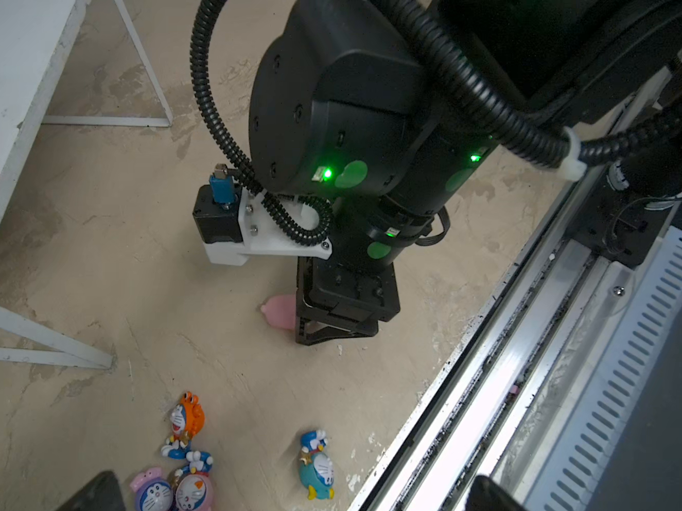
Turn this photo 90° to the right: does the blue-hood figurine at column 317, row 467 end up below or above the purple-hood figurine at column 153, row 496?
below
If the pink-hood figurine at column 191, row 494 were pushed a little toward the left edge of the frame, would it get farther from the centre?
yes
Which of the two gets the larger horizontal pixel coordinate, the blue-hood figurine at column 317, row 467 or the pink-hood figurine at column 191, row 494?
the blue-hood figurine
